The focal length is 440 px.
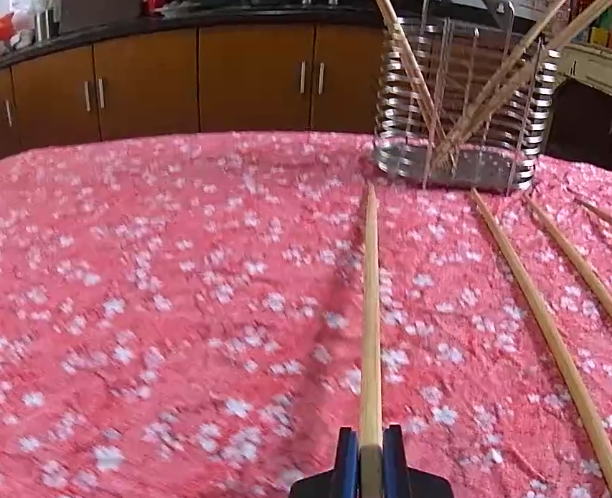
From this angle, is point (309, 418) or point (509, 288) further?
point (509, 288)

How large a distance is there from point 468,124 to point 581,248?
13.4 cm

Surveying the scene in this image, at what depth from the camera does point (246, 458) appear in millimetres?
139

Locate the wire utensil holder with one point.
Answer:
(463, 100)

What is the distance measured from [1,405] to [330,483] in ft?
0.525

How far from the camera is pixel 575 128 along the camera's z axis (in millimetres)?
1345

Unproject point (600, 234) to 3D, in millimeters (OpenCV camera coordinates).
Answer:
(235, -21, 302)

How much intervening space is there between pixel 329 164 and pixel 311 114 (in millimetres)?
1131

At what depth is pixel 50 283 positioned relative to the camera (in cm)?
23.1

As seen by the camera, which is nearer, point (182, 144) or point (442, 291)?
point (442, 291)

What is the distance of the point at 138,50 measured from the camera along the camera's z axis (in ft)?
4.310

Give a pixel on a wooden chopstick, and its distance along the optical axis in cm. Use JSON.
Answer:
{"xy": [370, 307], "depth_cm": 17.9}

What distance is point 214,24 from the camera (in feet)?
4.216

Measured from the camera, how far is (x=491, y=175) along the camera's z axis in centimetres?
34.4

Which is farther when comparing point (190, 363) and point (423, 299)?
point (423, 299)

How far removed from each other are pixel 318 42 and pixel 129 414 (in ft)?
4.506

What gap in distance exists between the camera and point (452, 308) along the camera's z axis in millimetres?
212

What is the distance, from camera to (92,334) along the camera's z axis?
0.194 meters

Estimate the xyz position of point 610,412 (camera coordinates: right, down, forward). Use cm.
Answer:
(13.3, 6.7, 15.0)
